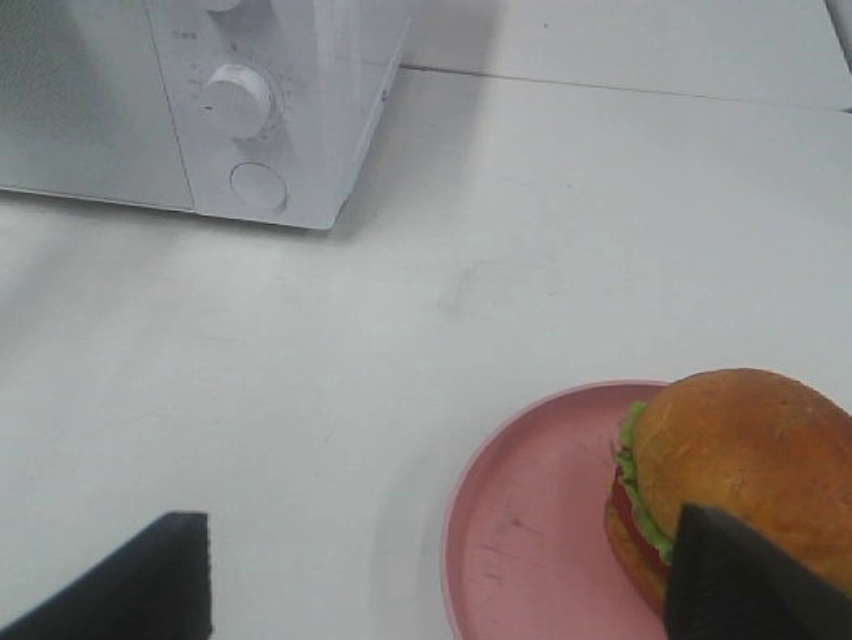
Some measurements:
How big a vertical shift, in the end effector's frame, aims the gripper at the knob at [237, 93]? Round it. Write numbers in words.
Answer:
up: five centimetres
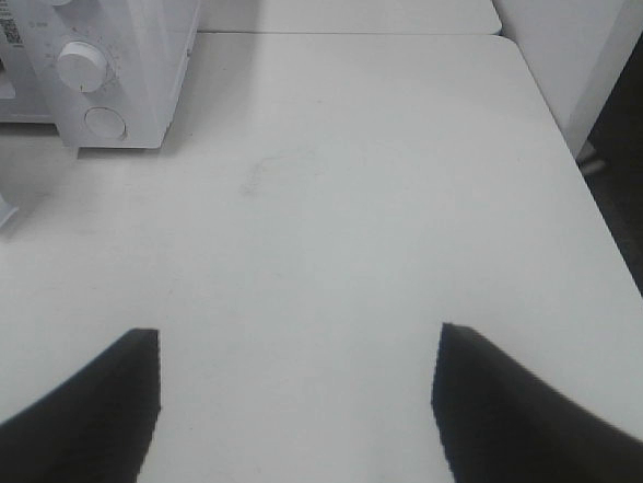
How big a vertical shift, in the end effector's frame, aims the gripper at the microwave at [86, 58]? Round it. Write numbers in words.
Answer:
up: four centimetres
